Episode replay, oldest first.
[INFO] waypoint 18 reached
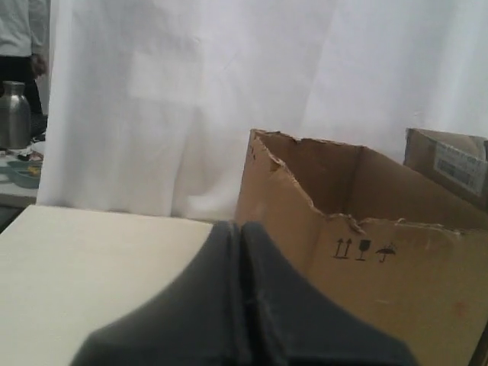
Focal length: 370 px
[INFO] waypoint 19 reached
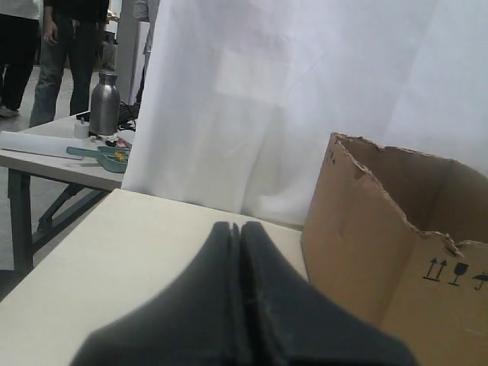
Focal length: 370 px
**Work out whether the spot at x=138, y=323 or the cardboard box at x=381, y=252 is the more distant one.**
cardboard box at x=381, y=252

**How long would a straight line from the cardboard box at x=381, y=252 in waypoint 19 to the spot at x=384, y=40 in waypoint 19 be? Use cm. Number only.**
33.1

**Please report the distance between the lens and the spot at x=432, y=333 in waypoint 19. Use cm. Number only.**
29.6

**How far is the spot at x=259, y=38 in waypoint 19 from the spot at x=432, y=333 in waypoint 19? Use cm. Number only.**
40.6

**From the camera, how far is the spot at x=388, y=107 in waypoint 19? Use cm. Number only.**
54.9

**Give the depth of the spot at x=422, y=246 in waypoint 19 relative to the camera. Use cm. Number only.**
26.6

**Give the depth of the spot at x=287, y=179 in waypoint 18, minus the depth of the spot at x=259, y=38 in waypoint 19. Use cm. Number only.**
-17.8

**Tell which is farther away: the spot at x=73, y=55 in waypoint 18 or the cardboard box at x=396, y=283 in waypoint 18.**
spot at x=73, y=55 in waypoint 18

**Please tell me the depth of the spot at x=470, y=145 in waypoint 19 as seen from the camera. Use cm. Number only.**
55.4

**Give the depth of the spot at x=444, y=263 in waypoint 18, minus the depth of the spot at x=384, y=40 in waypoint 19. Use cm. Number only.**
-21.1

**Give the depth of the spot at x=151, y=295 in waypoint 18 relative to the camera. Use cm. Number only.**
46.8

